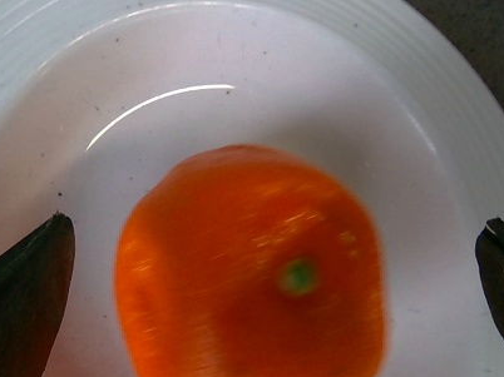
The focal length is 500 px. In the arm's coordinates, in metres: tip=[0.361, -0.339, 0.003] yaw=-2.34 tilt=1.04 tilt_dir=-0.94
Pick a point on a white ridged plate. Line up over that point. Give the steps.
White ridged plate: pixel (124, 51)
Going straight down, the gripper lands at: (249, 247)
Error right in the picture ≈ -0.030 m
Error up in the picture ≈ 0.070 m
Picture right, in the arm's axes = (cos(yaw), sin(yaw)) = (cos(-2.34), sin(-2.34)) = (-0.696, -0.718)
Picture up, in the arm's axes = (-sin(yaw), cos(yaw)) = (0.718, -0.696)
Move = error right · picture right + error up · picture up = -0.030 · (-0.696, -0.718) + 0.070 · (0.718, -0.696) = (0.071, -0.027) m
Target = tip + move = (0.361, -0.339) + (0.071, -0.027) = (0.432, -0.366) m
Distance to move = √(0.071² + (-0.027)²) = 0.076 m
Already lined up (within 0.02 m)? 0.076 ≥ 0.02, so no
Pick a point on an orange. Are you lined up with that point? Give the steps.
Orange: pixel (250, 271)
Going straight down, the gripper lands at: (249, 247)
Error right in the picture ≈ 0.001 m
Error up in the picture ≈ -0.005 m
Picture right, in the arm's axes = (cos(yaw), sin(yaw)) = (cos(-2.34), sin(-2.34)) = (-0.696, -0.718)
Picture up, in the arm's axes = (-sin(yaw), cos(yaw)) = (0.718, -0.696)
Move = error right · picture right + error up · picture up = 0.001 · (-0.696, -0.718) + (-0.005) · (0.718, -0.696) = (-0.004, 0.003) m
Target = tip + move = (0.361, -0.339) + (-0.004, 0.003) = (0.357, -0.336) m
Distance to move = √((-0.004)² + 0.003²) = 0.005 m
Lined up (within 0.02 m)? 0.005 < 0.02, so yes
